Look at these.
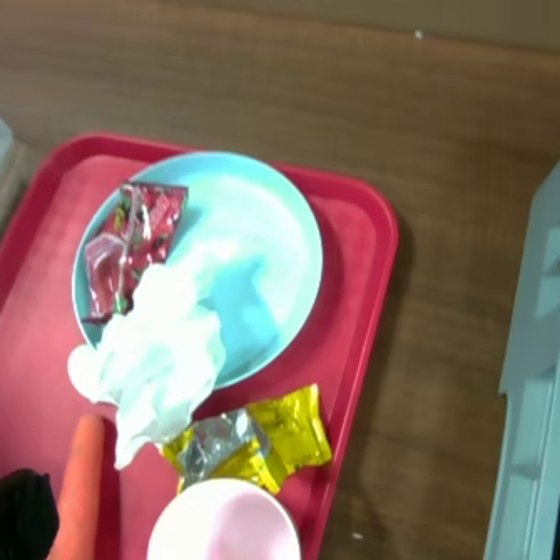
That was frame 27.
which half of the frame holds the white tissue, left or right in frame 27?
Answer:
left
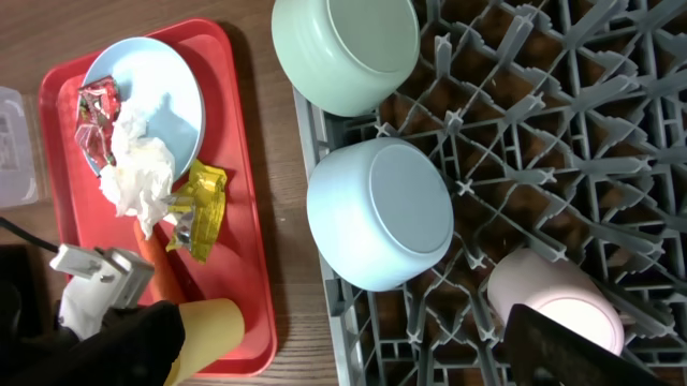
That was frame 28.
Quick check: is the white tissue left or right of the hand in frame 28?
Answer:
left
